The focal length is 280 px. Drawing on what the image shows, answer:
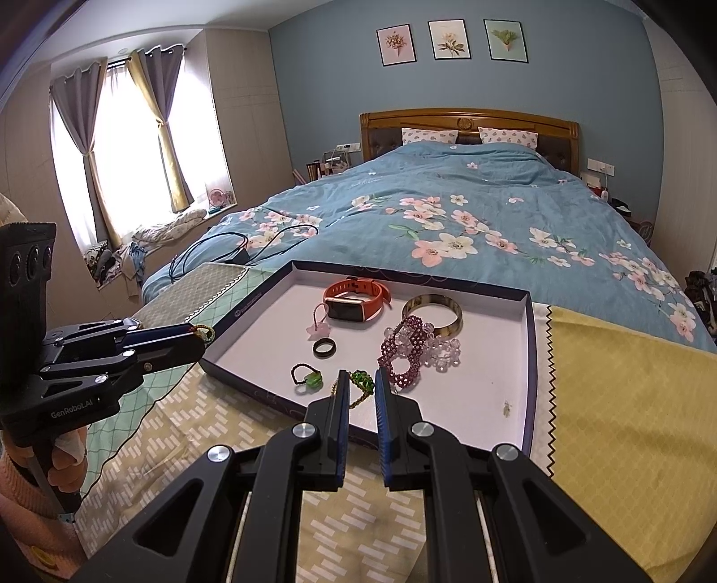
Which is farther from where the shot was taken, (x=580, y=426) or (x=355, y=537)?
(x=580, y=426)

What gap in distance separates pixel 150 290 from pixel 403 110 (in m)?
2.16

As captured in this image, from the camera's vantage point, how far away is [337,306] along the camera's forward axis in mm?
283

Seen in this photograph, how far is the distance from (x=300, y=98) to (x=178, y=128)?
1246 millimetres

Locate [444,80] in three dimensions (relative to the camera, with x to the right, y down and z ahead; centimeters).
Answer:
(66.5, -180.6, 152.0)

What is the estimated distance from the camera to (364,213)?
0.70 m

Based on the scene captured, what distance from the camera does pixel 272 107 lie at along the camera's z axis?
2.18m

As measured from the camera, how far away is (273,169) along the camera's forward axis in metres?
2.48

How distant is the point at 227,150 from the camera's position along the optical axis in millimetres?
1944

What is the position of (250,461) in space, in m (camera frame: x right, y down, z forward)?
(-0.034, 0.047, 0.072)

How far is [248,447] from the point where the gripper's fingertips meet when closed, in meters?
0.13

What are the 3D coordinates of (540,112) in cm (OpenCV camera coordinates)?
(134.7, -147.9, 131.7)

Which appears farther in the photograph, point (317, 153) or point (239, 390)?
point (317, 153)

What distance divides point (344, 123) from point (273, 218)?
1.79 metres

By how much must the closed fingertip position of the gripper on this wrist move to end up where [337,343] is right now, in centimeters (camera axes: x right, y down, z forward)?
(-2.3, -0.4, 13.8)

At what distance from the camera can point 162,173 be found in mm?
1772

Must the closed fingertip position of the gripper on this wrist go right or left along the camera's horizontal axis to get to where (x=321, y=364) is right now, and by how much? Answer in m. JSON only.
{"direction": "left", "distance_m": 0.036}

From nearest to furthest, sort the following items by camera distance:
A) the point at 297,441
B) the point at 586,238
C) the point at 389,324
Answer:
1. the point at 297,441
2. the point at 389,324
3. the point at 586,238

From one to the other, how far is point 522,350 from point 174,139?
2.85 m

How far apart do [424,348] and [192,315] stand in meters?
0.32

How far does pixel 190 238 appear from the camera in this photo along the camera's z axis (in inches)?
74.60

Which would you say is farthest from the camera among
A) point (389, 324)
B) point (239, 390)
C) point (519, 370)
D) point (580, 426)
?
point (389, 324)

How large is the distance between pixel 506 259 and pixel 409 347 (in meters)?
0.39

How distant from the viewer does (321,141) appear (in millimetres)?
2363

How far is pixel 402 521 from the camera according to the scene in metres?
0.13

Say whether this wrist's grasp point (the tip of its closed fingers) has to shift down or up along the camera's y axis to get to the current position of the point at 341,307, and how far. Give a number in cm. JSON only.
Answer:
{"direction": "up", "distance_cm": 4.0}

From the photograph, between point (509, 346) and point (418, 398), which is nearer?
point (418, 398)
